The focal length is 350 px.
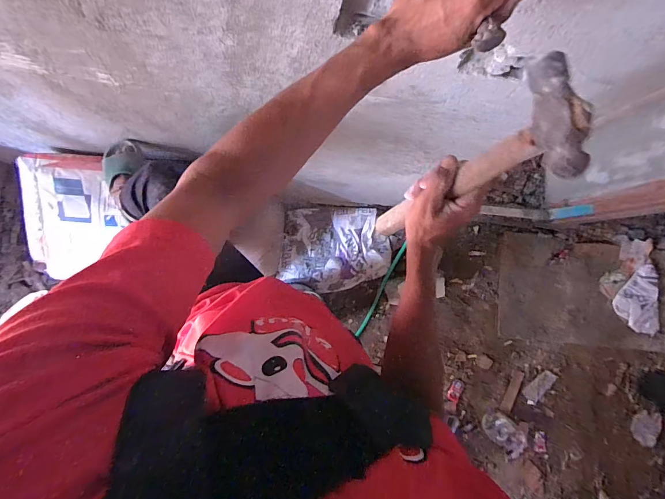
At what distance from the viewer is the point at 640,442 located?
1.916 m

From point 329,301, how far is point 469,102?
4.154ft

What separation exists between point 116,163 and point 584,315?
2356 mm

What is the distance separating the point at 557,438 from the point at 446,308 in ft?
2.997

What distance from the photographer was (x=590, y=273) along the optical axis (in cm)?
196.9

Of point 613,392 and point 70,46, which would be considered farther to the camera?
point 613,392

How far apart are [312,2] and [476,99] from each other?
389 mm

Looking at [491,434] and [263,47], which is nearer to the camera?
[263,47]

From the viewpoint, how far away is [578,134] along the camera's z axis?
0.858 ft

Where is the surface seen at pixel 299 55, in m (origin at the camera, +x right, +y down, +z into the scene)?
(-0.057, -0.342, 0.609)

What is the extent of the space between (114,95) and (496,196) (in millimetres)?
1824

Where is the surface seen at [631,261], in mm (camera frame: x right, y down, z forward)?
(1702, 67, 1962)

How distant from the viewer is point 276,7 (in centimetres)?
50.6

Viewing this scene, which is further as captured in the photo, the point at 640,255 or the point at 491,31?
the point at 640,255

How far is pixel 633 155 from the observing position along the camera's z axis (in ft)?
4.626

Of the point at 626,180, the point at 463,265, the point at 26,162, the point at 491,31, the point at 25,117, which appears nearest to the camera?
the point at 491,31

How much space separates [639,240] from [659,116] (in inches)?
37.38

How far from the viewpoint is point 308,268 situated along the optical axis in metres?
1.829

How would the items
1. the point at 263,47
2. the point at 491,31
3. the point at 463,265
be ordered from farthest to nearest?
the point at 463,265 > the point at 263,47 > the point at 491,31

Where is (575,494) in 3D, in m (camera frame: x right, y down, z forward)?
(1.261, 1.270, 1.792)

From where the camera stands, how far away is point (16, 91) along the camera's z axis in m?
0.841

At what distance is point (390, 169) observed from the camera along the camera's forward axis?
46.40 inches

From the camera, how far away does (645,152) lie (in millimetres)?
1371
